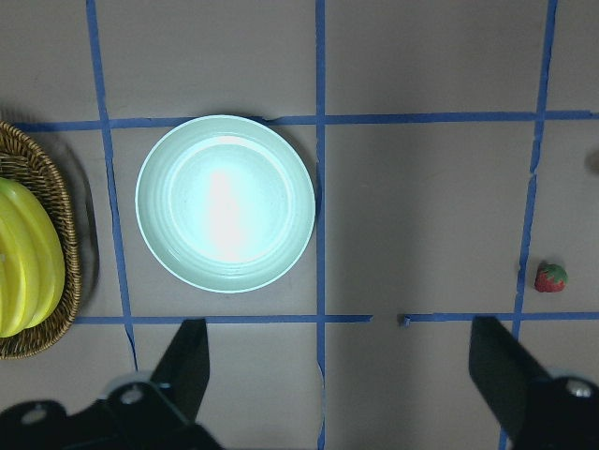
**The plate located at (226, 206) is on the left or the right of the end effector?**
left

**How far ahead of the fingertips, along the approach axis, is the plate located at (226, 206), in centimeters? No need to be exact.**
about 34 centimeters

